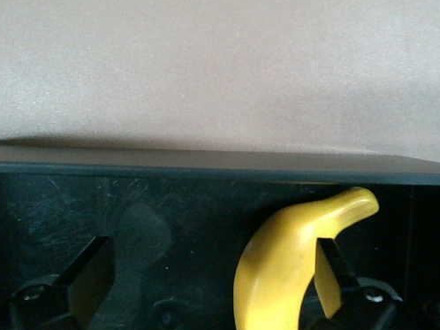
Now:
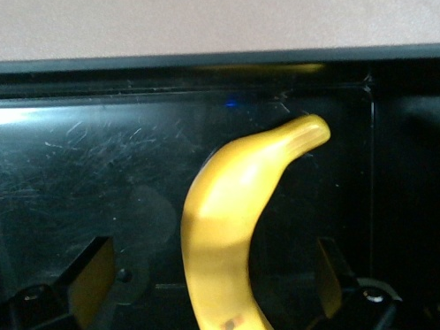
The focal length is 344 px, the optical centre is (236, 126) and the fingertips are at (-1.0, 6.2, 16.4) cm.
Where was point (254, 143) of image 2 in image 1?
[310, 213]
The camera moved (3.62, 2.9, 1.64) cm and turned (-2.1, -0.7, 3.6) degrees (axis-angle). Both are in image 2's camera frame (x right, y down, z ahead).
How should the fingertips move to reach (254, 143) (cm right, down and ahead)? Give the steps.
Same point in image 1: (310, 213)
Lens distortion: small
With the camera's turn undone = (310, 213) rotated by (2.1, 0.7, -3.6) degrees = (319, 195)
Shift in x = 319 - 254 = 65 px
Pixels from centre = 319 - 236 = 83 px
Depth = (focal length * move right - pixels from centre * move ahead) / shift = (344 * 3.62 - 83 * 1.64) / 65 = (1245.28 - 136.12) / 65 = 1109.16 / 65 = 17.1 cm
Right of the camera = (x - centre x) * depth / focal length = (254 - 236) * 17.1 / 344 = 0.9 cm
Down from the camera = (y - centre y) * depth / focal length = (143 - 126) * 17.1 / 344 = 0.8 cm
Offset = (right, down, depth) - fingertips = (0.9, 0.8, 17.1) - (-1.0, 6.2, 16.4) = (1.9, -5.4, 0.7) cm
Between the fingers? no
